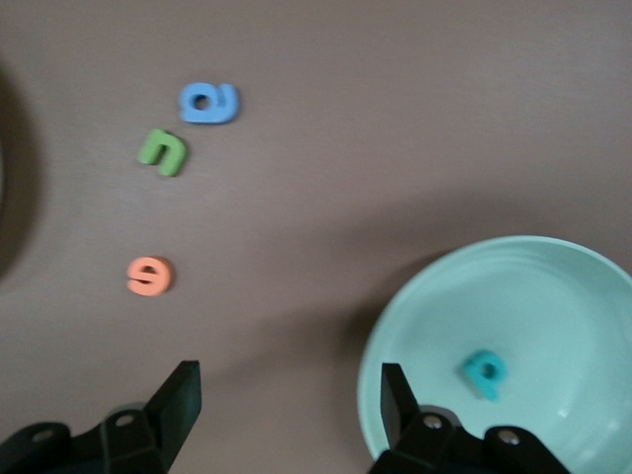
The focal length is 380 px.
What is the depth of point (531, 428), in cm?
26.8
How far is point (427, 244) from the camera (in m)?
0.256
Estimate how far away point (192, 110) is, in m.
0.235
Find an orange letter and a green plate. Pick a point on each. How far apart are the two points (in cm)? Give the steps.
Orange letter: at (150, 276), depth ≈ 24.6 cm
Green plate: at (552, 296), depth ≈ 25.5 cm
Gap in the image plane ≈ 26.6 cm
Depth gap = 25.5 − 24.6 = 0.9 cm
Straight-line distance = √(gap in the image plane² + depth gap²) = √(26.6² + 0.9²) = 26.6 cm
